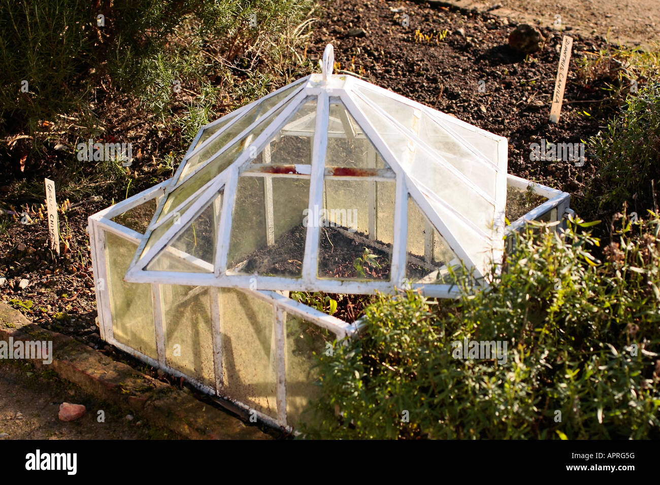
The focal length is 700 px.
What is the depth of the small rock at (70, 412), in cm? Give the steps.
Opposite edges: (58, 412), (85, 412)
Physical span ≈ 16.2 cm
Span in the image = 85 - 58 = 27 px
Distance from the camera = focal length * physical span / span in the image = 700 * 16.2 / 27 = 420.0 cm
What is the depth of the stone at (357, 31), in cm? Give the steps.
Opposite edges: (347, 32), (366, 33)
Physical span ≈ 20.5 cm
Span in the image = sqrt((366 - 347)^2 + (33 - 32)^2) = 19 px
Distance from the camera = focal length * physical span / span in the image = 700 * 20.5 / 19 = 755.3 cm
